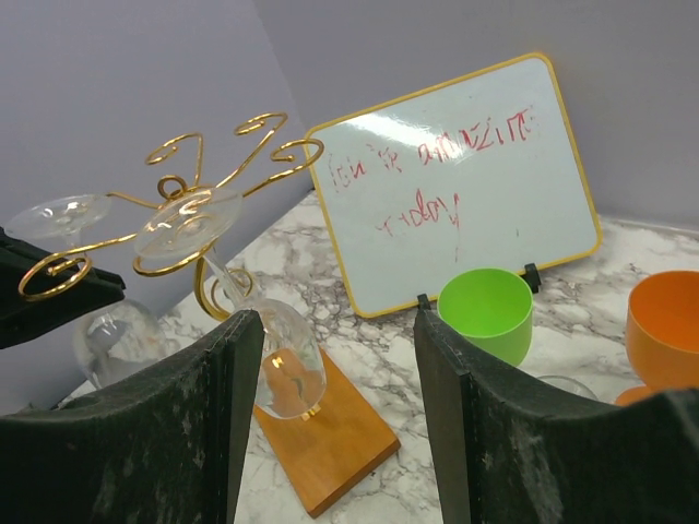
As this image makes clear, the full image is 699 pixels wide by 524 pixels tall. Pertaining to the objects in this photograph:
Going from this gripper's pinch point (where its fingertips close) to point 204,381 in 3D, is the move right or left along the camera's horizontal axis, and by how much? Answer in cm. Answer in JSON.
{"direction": "left", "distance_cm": 2.6}

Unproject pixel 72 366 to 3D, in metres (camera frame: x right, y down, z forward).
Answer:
(-0.489, 0.177, 0.739)

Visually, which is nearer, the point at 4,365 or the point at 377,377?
the point at 377,377

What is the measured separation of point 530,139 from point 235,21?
60.1 cm

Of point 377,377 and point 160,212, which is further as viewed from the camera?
point 377,377

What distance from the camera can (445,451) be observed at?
99mm

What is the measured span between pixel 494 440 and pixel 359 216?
21.44 inches

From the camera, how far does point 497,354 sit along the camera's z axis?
1.202ft

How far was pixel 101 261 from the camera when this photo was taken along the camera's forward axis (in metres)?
0.730

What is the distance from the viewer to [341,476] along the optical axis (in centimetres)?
44.8

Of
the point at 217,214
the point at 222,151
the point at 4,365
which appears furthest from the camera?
the point at 222,151

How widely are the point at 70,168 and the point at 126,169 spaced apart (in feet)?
0.274

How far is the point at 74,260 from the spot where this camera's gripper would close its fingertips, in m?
0.262

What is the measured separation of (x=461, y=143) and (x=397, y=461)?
40.7cm

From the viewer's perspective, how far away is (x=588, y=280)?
0.571m

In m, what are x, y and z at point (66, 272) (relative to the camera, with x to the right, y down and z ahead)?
(-0.213, 0.005, 0.314)

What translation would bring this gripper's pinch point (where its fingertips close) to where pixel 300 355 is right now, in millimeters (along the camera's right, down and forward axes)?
(-33, 48, 169)

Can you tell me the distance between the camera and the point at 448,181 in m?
0.583

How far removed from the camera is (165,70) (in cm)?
73.7

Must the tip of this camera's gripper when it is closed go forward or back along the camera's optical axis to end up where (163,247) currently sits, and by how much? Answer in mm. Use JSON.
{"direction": "forward", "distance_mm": 83}

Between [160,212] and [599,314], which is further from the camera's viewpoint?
[599,314]

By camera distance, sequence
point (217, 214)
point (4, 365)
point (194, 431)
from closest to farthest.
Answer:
point (194, 431) < point (217, 214) < point (4, 365)

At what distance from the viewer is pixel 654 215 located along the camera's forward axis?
0.606 meters

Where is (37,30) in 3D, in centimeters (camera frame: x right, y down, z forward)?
(-44.7, -33.3, 60.0)

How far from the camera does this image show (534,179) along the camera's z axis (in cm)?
57.0

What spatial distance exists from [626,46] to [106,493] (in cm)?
63.5

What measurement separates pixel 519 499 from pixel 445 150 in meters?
0.564
